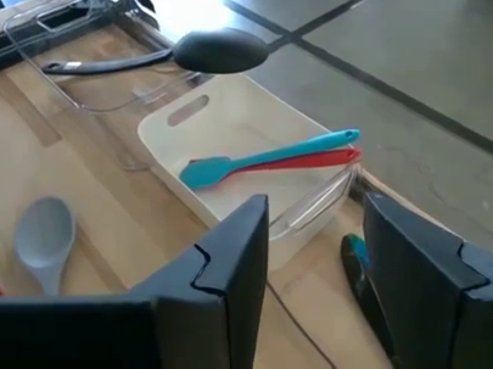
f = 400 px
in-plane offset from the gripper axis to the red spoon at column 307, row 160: 1.0 cm to the right, 9.3 cm down.
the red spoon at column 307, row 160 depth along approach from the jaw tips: 26.4 cm.
